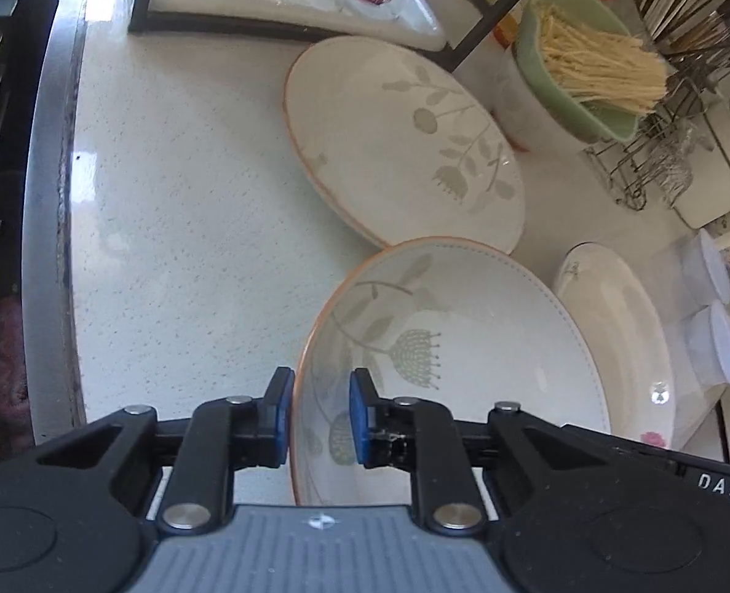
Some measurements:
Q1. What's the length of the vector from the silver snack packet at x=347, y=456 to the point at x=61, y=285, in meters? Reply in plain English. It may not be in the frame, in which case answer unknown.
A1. unknown

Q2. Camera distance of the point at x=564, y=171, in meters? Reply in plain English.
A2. Maybe 0.440 metres.

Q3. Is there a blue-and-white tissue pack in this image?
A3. No.

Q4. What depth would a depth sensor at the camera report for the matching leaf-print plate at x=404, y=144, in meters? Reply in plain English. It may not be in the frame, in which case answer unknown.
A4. Maybe 0.317 metres.

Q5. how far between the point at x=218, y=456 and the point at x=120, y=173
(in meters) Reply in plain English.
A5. approx 0.187 metres

